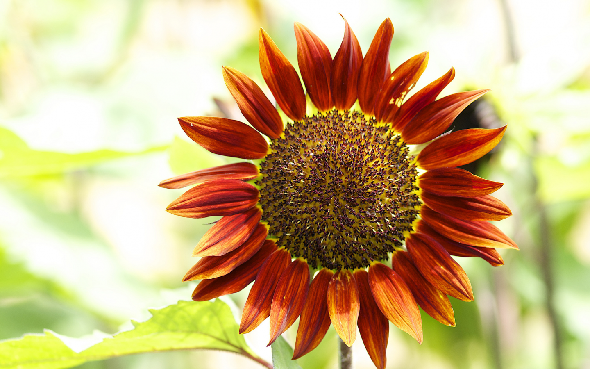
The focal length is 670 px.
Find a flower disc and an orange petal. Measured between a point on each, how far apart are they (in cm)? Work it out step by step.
Flower disc: pixel (339, 190), depth ≈ 26.3 cm
Orange petal: pixel (213, 174), depth ≈ 25.5 cm
Gap in the image plane ≈ 4.9 cm
Depth gap = 26.3 - 25.5 = 0.8 cm
Straight-line distance = √(gap in the image plane² + depth gap²) = √(4.9² + 0.8²) = 5.0 cm
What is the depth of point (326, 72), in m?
0.26
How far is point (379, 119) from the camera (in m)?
0.27
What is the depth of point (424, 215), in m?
0.26
